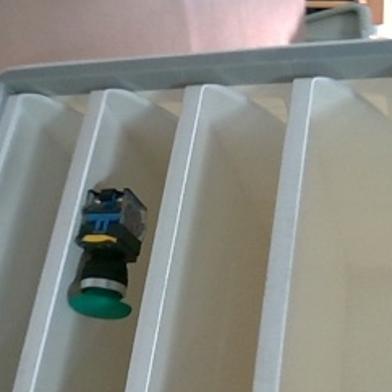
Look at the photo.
Query: How far away does the drawer at (x=133, y=390) sit from the point where this was shot?
Result: 31.0 cm
Query: how much further back is the surface at (x=109, y=39) compared to the surface at (x=78, y=91)
Result: 18.1 cm
Query: How far off is the green-capped button at (x=102, y=256) from whoever took this picture?
Result: 38.3 cm
Query: How far does the surface at (x=294, y=78) lie from the point of view of this shot?
Result: 38.2 cm
Query: Who is nearer to the camera, the surface at (x=373, y=54) or the surface at (x=38, y=190)?
Result: The surface at (x=373, y=54)
Query: Compute the depth of the surface at (x=114, y=234) in camera coordinates.
Result: 38.2 cm
